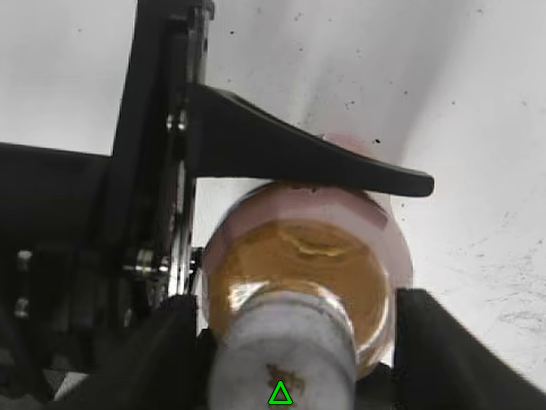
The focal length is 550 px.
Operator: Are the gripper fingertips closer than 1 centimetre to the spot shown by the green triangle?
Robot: No.
